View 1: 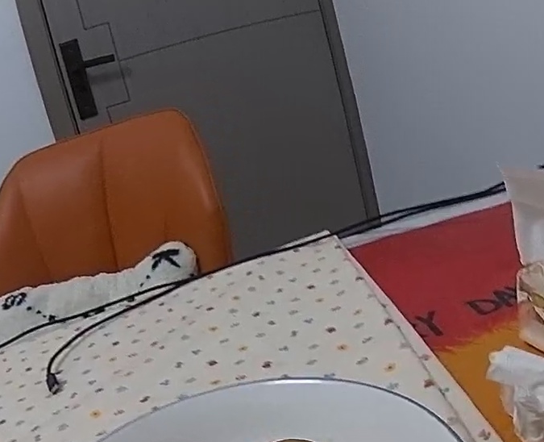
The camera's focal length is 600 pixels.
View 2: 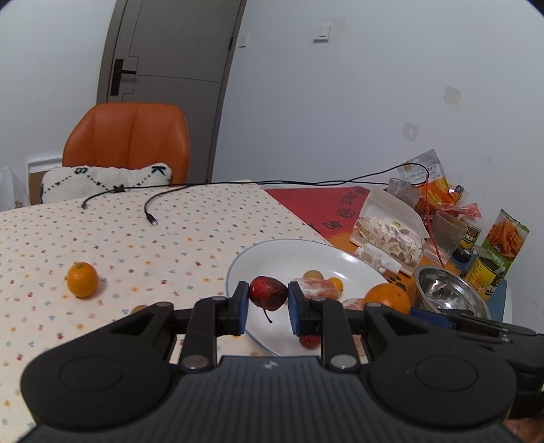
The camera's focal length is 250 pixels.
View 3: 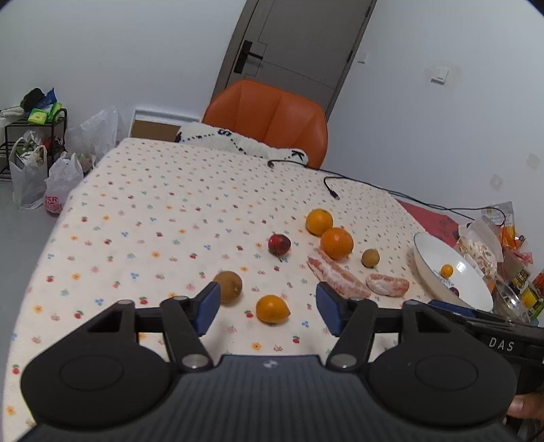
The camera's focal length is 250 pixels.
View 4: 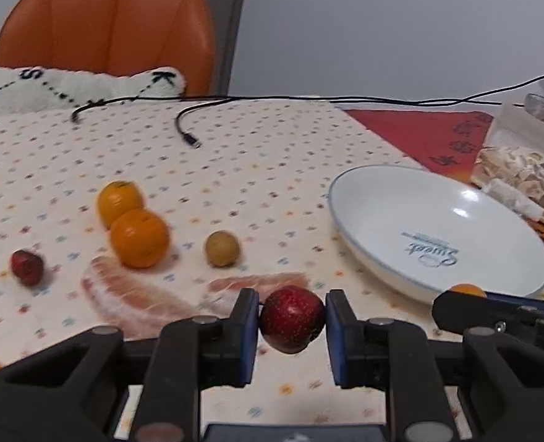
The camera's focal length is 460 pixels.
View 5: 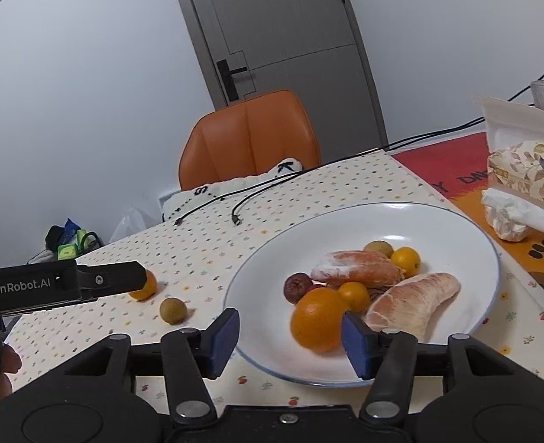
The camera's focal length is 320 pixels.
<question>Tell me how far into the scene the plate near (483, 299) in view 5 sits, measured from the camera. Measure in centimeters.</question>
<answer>16.2 cm</answer>
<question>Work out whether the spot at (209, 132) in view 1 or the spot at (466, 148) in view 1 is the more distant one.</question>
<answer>the spot at (209, 132) in view 1</answer>
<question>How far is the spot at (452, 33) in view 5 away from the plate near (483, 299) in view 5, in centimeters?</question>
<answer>103.7 cm</answer>
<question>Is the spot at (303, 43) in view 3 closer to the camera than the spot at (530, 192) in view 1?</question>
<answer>no</answer>
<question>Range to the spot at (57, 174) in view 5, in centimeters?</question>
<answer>174.2 cm</answer>
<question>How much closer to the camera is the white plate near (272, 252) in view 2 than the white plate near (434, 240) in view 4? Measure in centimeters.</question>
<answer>9.0 cm</answer>
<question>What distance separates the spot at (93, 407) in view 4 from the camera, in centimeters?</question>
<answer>7.5 cm</answer>
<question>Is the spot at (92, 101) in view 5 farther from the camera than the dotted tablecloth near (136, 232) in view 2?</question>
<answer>yes</answer>
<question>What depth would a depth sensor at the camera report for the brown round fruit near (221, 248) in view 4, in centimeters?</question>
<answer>33.2 cm</answer>
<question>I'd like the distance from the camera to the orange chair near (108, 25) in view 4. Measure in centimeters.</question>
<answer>90.1 cm</answer>
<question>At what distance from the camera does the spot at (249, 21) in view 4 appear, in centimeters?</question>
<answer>179.6 cm</answer>
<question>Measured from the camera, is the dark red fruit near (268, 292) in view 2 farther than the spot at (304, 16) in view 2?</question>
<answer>no</answer>
